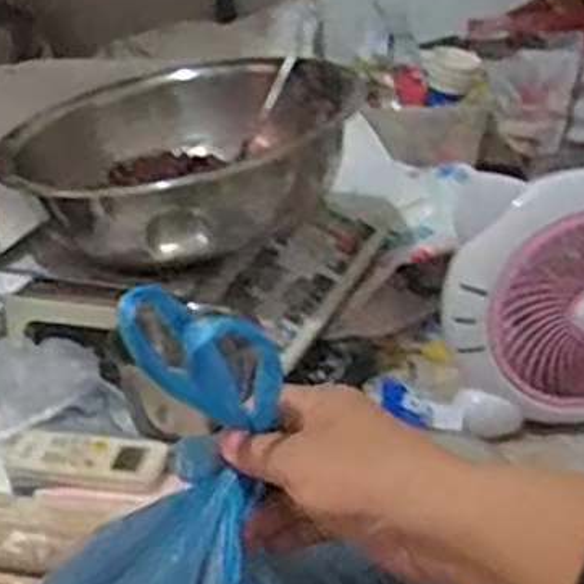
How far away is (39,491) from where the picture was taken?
83.6cm

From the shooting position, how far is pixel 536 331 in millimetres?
1012

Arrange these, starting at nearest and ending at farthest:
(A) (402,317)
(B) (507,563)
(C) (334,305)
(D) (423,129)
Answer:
(B) (507,563)
(C) (334,305)
(A) (402,317)
(D) (423,129)

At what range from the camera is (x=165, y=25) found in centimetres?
177.1

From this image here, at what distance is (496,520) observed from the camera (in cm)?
39.8

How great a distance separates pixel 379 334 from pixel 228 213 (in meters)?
0.317

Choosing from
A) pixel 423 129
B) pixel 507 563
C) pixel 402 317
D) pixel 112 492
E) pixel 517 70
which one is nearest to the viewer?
pixel 507 563

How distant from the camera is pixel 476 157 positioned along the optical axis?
1.614 m

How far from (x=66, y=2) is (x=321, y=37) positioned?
0.432 meters

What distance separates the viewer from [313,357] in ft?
3.382

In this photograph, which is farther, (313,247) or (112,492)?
(313,247)

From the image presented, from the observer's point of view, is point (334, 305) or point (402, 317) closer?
point (334, 305)

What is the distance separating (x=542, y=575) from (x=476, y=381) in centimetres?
63.2

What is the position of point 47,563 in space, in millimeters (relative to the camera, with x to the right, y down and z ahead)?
(-187, 209, 774)

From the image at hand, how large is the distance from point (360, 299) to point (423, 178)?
23.8cm

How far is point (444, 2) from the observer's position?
1744 mm

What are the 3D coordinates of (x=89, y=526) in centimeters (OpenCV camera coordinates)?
(-15.9, 18.5, 79.8)

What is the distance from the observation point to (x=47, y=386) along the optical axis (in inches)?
36.92

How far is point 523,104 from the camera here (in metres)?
1.722

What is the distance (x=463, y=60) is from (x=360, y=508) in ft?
4.151

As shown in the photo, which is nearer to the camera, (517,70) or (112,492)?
(112,492)

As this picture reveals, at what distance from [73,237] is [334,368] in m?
0.285

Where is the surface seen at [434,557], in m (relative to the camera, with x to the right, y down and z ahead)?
(0.056, 0.105, 0.416)
